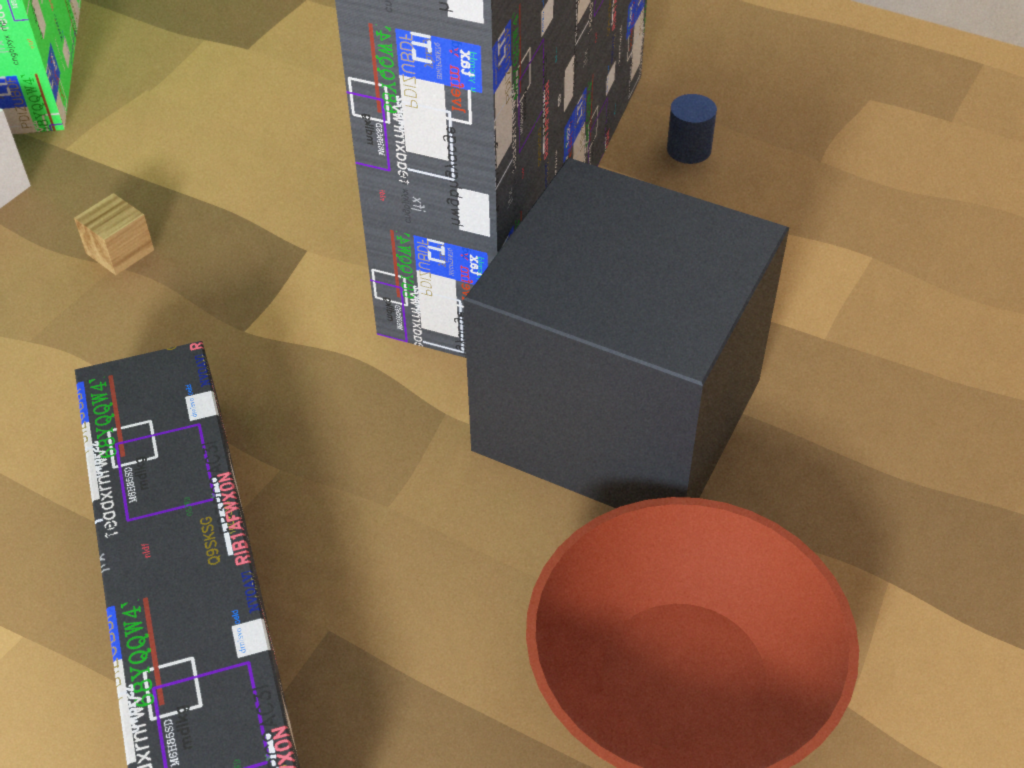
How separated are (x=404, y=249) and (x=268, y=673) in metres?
0.17

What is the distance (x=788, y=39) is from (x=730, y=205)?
0.428 feet

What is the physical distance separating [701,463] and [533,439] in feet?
0.20

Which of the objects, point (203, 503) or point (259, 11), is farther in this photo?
point (259, 11)

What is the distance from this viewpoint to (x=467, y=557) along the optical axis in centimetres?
47.5

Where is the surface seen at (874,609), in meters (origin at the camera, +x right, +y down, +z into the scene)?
(0.123, 0.077, 0.460)

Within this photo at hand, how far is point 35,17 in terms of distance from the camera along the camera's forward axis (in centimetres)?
60.0

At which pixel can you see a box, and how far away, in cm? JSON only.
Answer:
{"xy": [619, 336], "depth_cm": 43.2}

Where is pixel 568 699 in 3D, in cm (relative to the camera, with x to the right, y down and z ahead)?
(1.8, 9.8, 41.9)

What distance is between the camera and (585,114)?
0.56 metres

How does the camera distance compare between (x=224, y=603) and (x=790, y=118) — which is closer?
(x=224, y=603)

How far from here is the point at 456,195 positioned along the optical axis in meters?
0.47

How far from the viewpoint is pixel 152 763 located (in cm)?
38.7

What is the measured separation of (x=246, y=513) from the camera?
48.8 cm

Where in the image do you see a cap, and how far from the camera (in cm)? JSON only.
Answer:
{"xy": [691, 128], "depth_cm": 59.8}

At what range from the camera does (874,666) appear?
44.5 centimetres

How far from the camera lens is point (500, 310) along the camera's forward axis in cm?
44.0

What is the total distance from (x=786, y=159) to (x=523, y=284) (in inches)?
8.57

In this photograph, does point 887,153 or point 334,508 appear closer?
point 334,508
